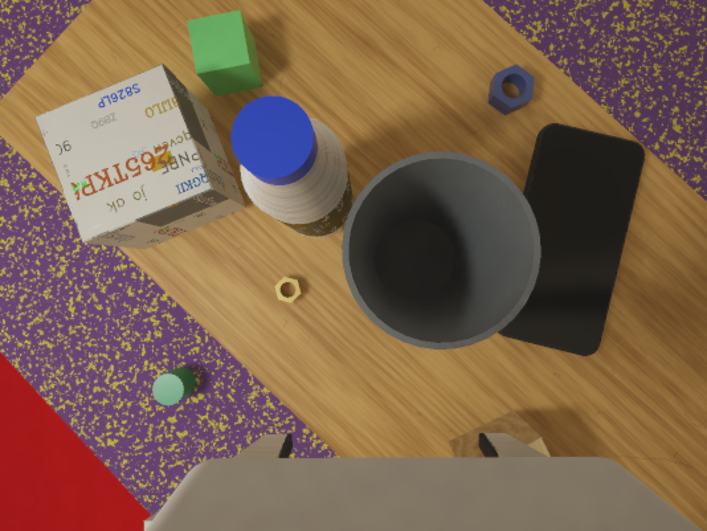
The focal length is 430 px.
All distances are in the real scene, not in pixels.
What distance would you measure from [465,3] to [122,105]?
23.4cm

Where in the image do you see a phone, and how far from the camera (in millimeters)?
(576, 235), 289 millimeters

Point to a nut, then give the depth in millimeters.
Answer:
(281, 293), 296 millimeters

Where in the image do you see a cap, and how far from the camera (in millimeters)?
(174, 386), 286 millimeters

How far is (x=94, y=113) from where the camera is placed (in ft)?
0.790

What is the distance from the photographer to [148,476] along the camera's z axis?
0.306m

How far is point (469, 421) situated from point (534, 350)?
6.6 centimetres

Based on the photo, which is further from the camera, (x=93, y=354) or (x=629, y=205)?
(x=93, y=354)

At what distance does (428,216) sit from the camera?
0.939ft

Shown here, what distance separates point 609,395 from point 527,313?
8.2 cm

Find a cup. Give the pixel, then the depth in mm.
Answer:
(441, 250), 296 mm

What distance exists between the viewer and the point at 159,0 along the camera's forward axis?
0.310m

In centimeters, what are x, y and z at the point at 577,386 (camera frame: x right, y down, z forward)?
(15.4, 8.3, 29.5)

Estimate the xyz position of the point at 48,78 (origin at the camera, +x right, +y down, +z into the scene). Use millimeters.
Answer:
(-217, -133, 312)

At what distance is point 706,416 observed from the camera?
29.2cm

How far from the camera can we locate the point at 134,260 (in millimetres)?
307

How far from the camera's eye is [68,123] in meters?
0.241

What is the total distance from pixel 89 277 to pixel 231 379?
0.125 metres

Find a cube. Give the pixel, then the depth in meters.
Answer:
(224, 53), 0.273 meters

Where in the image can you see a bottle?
[285, 159]

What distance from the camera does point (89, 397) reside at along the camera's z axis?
1.011ft
